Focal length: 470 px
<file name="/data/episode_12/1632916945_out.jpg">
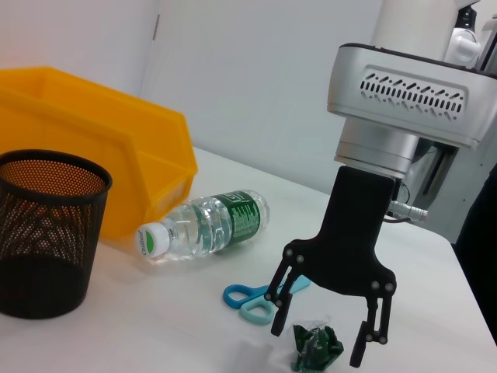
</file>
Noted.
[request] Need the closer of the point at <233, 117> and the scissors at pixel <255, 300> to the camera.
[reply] The scissors at pixel <255, 300>.
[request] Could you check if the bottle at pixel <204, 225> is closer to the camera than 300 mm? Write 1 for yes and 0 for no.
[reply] 0
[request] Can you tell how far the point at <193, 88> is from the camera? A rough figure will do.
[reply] About 848 mm.
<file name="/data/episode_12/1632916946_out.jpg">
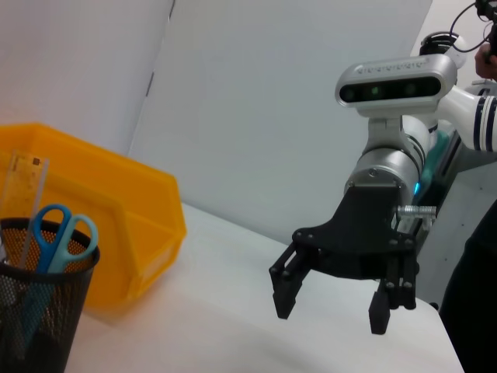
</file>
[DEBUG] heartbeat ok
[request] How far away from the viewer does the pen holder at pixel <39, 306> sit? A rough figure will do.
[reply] About 311 mm.
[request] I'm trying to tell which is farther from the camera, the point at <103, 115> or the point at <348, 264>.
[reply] The point at <103, 115>.
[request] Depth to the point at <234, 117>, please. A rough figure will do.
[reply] About 818 mm.
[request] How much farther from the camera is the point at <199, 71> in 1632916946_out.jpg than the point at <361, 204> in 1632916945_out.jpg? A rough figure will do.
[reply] 484 mm.
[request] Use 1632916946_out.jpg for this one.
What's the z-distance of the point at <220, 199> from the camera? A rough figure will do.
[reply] About 852 mm.
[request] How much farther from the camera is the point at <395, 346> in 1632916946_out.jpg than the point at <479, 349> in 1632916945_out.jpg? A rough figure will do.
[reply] 107 mm.
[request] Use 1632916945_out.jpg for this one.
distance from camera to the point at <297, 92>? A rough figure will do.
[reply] About 811 mm.
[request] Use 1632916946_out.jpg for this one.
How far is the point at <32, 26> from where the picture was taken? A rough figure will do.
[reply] About 492 mm.
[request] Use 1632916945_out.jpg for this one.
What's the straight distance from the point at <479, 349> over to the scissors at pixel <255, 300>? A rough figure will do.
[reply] About 249 mm.
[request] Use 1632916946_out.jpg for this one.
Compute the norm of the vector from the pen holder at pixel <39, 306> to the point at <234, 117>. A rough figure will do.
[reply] About 558 mm.
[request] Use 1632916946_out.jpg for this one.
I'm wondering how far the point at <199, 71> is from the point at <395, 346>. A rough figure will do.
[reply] About 524 mm.
